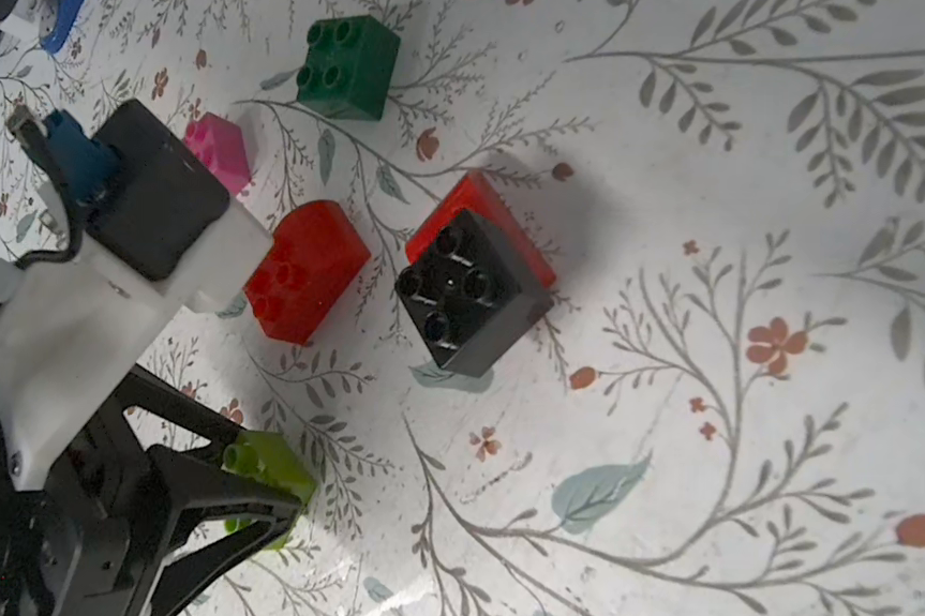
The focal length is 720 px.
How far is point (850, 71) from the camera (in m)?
0.18
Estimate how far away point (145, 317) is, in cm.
18.8
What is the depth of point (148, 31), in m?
0.43
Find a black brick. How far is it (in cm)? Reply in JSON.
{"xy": [468, 300], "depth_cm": 19.9}
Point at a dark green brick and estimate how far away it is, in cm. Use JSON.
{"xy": [346, 65], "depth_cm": 27.6}
